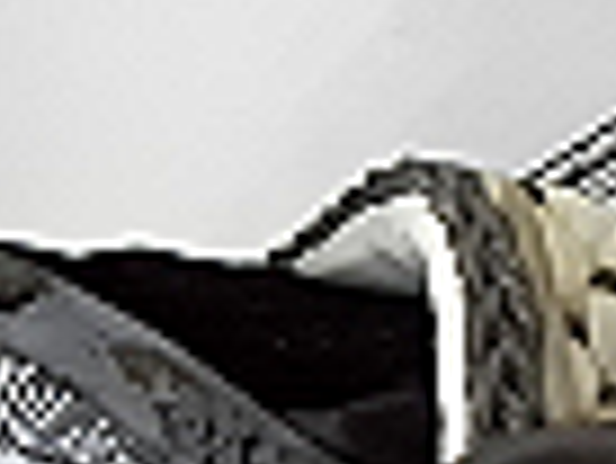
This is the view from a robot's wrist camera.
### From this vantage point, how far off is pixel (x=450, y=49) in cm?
around 60.0cm

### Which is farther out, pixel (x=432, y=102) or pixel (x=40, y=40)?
pixel (x=40, y=40)

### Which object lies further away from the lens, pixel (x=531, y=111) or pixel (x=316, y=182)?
pixel (x=316, y=182)

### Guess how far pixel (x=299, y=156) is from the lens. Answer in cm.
around 73.8cm

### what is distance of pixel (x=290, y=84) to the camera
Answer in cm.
around 67.4cm

